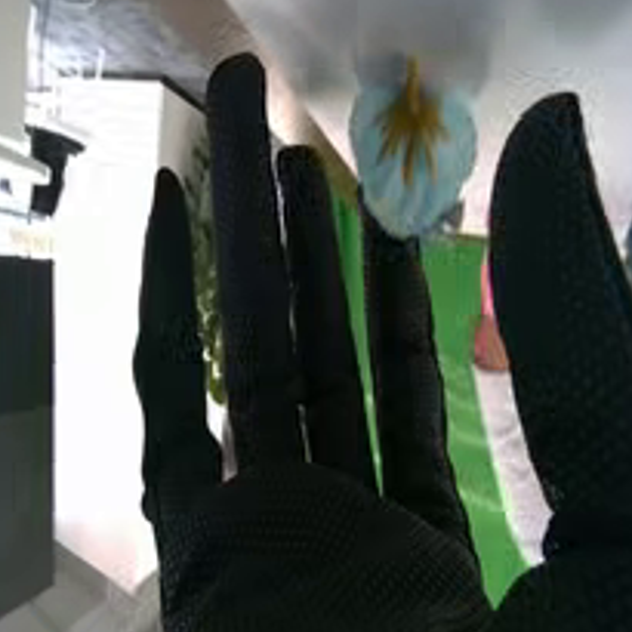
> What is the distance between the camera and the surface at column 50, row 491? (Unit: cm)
roughly 66.8 centimetres
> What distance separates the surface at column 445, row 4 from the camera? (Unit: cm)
roughly 8.9 centimetres
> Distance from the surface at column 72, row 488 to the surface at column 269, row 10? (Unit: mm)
roughly 3077 millimetres
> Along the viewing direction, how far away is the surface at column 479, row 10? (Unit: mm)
roughly 89 millimetres
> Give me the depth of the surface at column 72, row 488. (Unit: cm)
roughly 250.4 centimetres
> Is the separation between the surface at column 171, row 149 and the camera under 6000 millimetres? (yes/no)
yes
